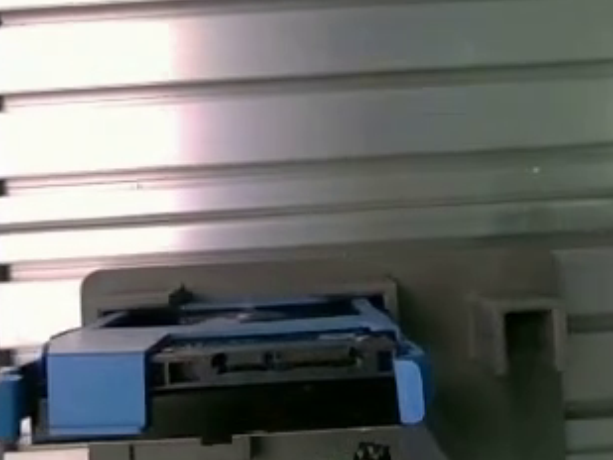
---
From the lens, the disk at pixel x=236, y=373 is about 213 mm away.
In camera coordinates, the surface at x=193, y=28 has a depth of 365 mm.
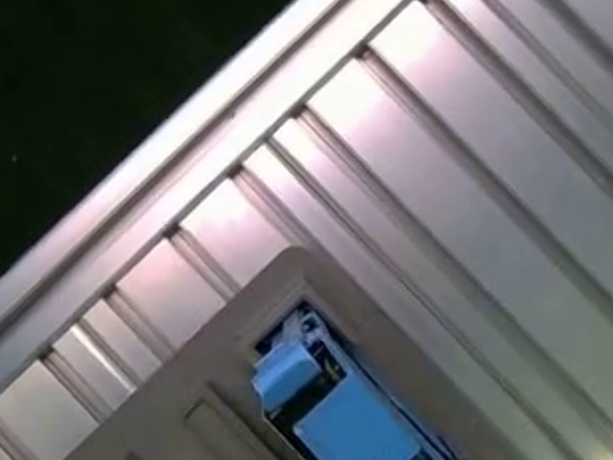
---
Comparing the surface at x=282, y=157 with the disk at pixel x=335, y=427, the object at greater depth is the surface at x=282, y=157.
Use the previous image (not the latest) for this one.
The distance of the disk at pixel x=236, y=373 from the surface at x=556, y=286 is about 204 mm.
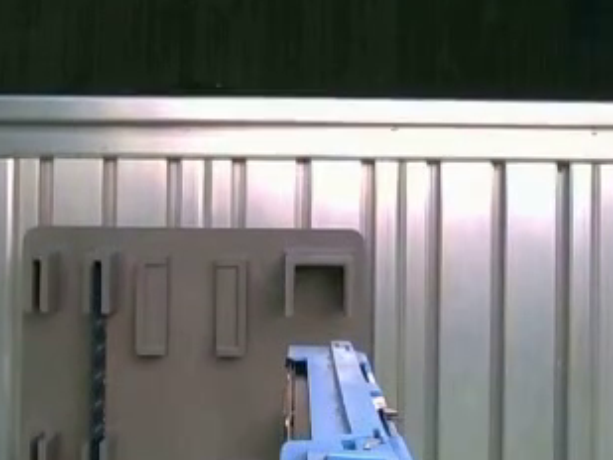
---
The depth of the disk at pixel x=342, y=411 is 184 mm.
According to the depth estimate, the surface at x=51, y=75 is 1294 mm from the camera.
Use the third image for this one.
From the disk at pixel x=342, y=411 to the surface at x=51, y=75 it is 1230 mm.
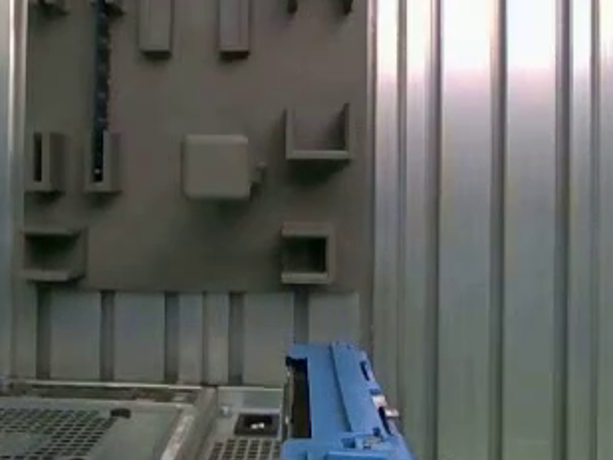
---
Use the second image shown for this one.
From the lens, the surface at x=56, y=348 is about 356 mm away.
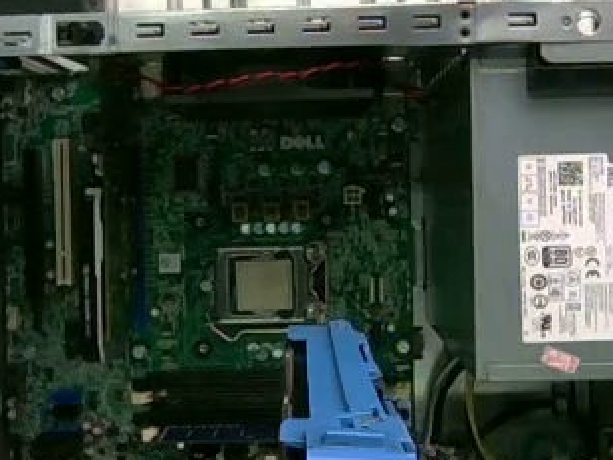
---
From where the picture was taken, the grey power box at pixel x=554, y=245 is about 325 mm away.
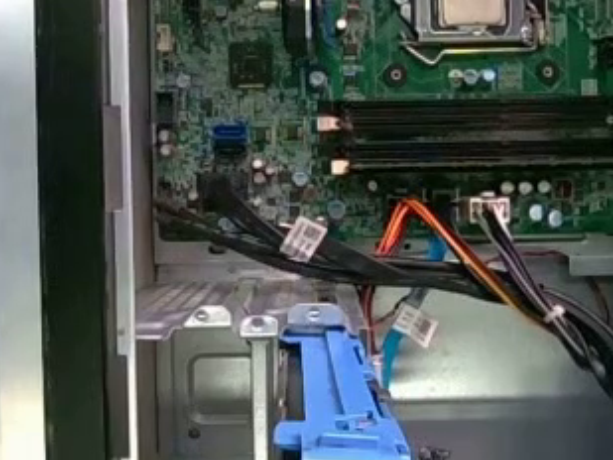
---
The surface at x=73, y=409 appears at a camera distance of 234 mm.
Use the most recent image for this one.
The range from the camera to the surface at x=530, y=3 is 380 mm.
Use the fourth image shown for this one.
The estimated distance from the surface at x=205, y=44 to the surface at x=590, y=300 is 281 mm.
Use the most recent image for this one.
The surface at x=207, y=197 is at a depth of 377 mm.
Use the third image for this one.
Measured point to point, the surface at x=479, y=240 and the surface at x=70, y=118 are 262 mm apart.
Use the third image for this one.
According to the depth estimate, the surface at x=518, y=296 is 484 mm from the camera.
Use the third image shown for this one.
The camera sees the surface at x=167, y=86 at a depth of 1297 mm.
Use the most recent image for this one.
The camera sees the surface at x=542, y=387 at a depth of 411 mm.
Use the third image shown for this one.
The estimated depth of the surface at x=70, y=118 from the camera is 478 mm.
